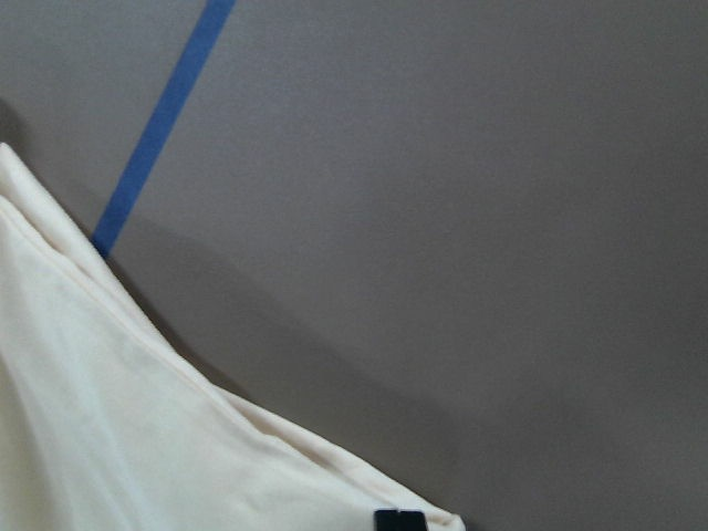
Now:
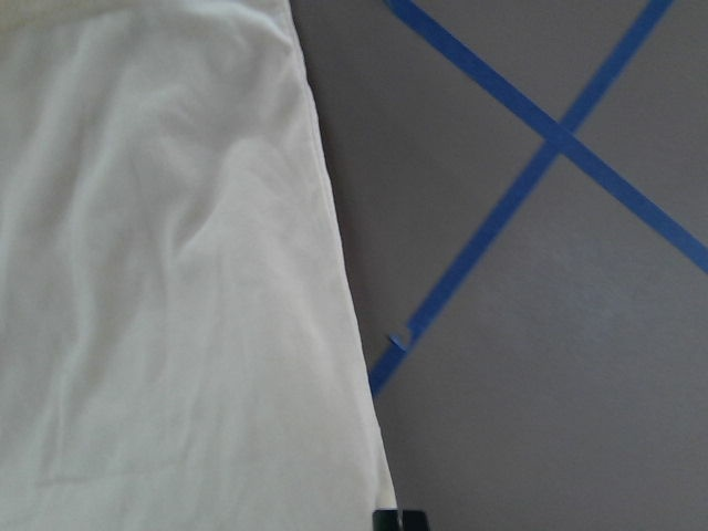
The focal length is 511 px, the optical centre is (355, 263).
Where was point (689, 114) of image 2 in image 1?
out of view
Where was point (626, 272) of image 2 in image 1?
out of view
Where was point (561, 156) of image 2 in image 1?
out of view
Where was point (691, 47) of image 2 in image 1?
out of view
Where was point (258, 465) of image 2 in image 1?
out of view
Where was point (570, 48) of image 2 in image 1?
out of view
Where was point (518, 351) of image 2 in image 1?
out of view
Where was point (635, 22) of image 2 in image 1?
out of view
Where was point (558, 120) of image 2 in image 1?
out of view
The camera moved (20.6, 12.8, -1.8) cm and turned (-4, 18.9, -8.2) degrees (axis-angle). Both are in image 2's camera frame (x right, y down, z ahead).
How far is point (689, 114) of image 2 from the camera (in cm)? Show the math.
In image 1: out of view, so can't triangulate
Estimated depth: about 25.9 cm
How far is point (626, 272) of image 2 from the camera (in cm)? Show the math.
In image 1: out of view, so can't triangulate
Estimated depth: about 26.2 cm
